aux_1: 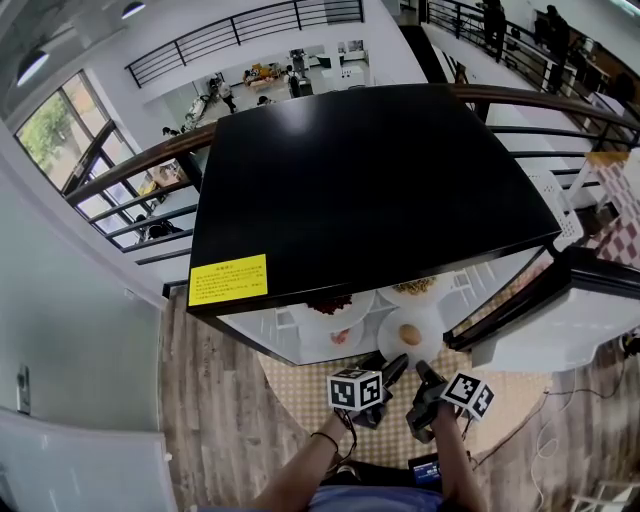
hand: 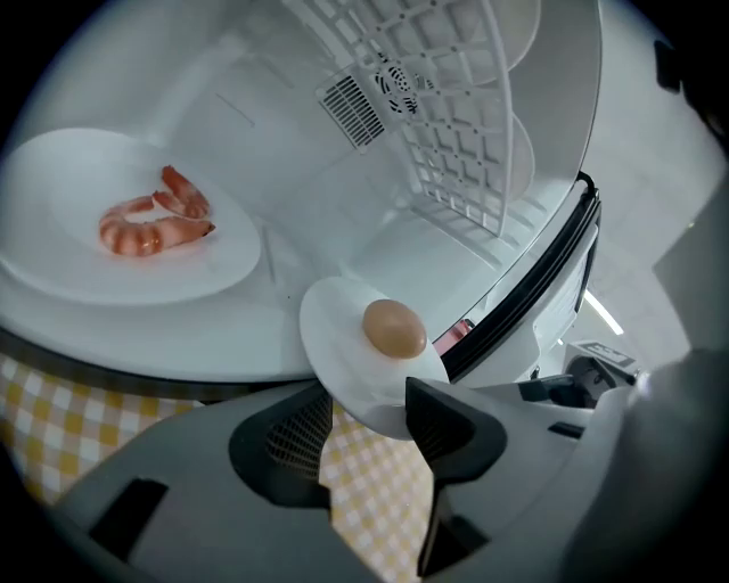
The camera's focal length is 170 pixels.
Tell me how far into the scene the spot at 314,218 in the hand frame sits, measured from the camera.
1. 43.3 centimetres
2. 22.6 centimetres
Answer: 2.
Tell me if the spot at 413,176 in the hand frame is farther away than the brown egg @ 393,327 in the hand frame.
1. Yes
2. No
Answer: 1.
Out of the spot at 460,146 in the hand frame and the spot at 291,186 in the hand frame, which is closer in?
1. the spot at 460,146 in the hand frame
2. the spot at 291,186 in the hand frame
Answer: 1.
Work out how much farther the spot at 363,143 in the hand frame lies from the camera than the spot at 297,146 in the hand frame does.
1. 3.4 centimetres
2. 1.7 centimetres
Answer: 1.
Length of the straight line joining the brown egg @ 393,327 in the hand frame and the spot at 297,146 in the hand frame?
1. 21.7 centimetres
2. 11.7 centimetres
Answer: 1.
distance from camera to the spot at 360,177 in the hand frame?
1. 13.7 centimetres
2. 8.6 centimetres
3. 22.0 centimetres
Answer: 3.
